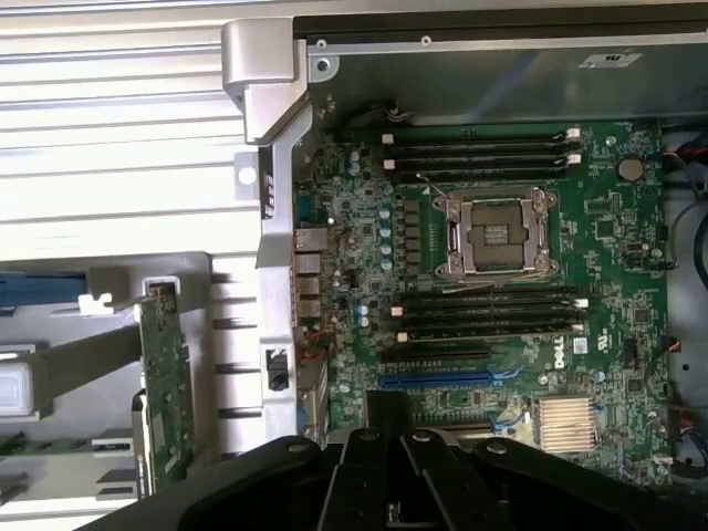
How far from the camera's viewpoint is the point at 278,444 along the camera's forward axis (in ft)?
0.357

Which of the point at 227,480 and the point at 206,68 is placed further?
the point at 206,68

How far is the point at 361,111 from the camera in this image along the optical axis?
0.309 metres

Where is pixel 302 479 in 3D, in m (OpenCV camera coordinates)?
(-0.012, 0.049, 0.102)

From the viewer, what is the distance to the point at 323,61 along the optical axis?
0.209 m

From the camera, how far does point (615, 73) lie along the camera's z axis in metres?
0.266

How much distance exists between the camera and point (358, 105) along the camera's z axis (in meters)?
0.295

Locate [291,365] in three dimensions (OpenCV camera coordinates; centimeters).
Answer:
(-3.0, 4.6, 20.9)

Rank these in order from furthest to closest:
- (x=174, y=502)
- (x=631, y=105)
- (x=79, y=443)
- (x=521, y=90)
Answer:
(x=79, y=443) > (x=631, y=105) > (x=521, y=90) > (x=174, y=502)

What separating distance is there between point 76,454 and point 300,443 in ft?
1.103

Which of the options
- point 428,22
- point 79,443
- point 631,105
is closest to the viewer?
point 428,22

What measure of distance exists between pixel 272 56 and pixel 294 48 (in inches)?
0.46

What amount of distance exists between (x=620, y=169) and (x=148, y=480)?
16.90 inches

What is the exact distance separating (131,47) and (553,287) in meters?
0.412

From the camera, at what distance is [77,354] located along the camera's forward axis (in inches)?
11.29

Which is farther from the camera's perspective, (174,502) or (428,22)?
(428,22)

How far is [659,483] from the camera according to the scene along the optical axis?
36.3cm

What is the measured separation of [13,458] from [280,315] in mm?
332

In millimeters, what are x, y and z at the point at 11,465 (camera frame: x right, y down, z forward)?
(-295, 168, 372)

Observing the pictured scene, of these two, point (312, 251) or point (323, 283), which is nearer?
point (312, 251)

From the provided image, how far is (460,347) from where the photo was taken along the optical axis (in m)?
0.360

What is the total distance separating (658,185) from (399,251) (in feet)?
0.729

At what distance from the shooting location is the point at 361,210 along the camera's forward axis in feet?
1.166
